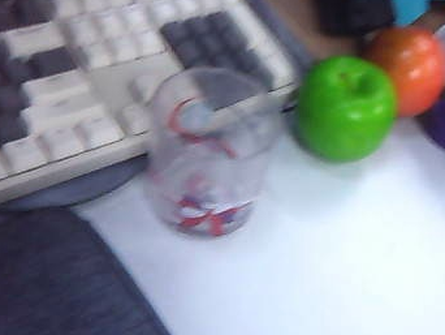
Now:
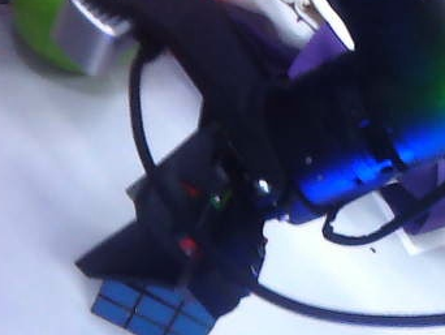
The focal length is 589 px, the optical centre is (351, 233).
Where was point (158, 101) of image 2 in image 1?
[398, 178]
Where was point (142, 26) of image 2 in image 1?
moved
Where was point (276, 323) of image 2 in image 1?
out of view
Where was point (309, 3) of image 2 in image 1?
out of view
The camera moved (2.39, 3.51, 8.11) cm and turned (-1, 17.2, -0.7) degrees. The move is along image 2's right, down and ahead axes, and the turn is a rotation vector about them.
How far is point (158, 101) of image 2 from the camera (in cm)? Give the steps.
Match in image 1: (398, 178)
Lens distortion: small
With the camera's turn undone = (398, 178) rotated by (1, -17.2, 0.7) degrees = (220, 166)
Parallax in y = 166 - 101 = 65 px
Pixels from centre = 166 - 233 = -67 px
Depth = (focal length * move down - pixels from centre * move ahead) / parallax = (589 * 3.51 - (-67) * 8.11) / 65 = (2067.39 - (-543.37)) / 65 = 2610.76 / 65 = 40.2 cm
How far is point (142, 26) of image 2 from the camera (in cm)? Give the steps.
Match in image 1: it moved, so can't triangulate
Depth ≈ 21.6 cm
